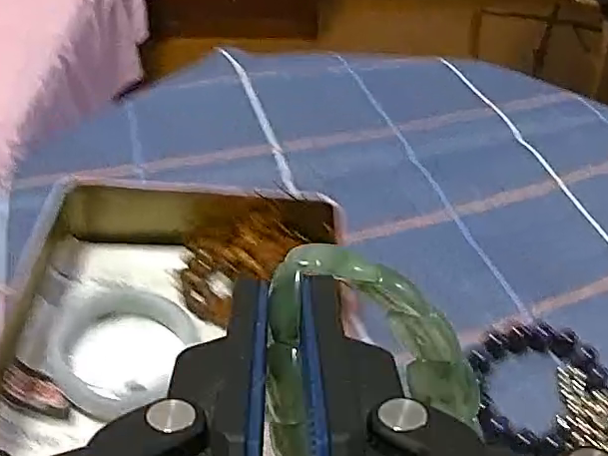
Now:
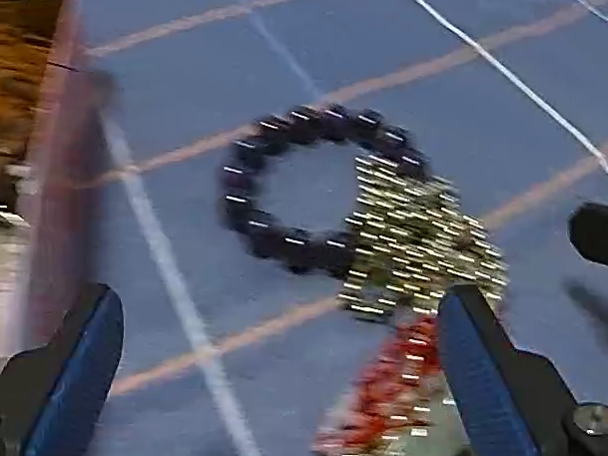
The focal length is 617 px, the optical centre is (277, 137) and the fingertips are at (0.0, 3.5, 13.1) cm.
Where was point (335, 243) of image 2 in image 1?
[552, 441]
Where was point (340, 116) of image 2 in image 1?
[547, 333]
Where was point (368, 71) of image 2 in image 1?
[557, 287]
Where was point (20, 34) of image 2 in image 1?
[285, 231]
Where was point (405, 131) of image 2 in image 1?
[593, 347]
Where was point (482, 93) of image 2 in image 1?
out of view
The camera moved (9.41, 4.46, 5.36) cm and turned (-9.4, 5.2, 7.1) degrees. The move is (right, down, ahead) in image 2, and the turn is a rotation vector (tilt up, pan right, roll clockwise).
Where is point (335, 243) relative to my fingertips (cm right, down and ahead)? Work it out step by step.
In image 1: (552, 441)
Lens distortion: too large to triangulate
Depth ≈ 20.6 cm
Right of the camera = (x − centre x) × depth / focal length = (335 − 277) × 20.6 / 617 = 1.9 cm
Down from the camera = (y − centre y) × depth / focal length = (243 − 137) × 20.6 / 617 = 3.5 cm
From the fingertips = (right, down, depth) − fingertips = (1.9, 3.5, 20.6) − (0.0, 3.5, 13.1) = (1.9, 0.0, 7.5) cm
If I closed now, would that point be between the fingertips? no
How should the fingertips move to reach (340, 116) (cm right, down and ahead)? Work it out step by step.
In image 1: (547, 333)
Lens distortion: too large to triangulate
Depth ≈ 25.5 cm
Right of the camera = (x − centre x) × depth / focal length = (340 − 277) × 25.5 / 617 = 2.6 cm
Down from the camera = (y − centre y) × depth / focal length = (116 − 137) × 25.5 / 617 = -0.9 cm
From the fingertips = (right, down, depth) − fingertips = (2.6, -0.9, 25.5) − (0.0, 3.5, 13.1) = (2.6, -4.4, 12.4) cm
If I closed now, would that point be between the fingertips? no
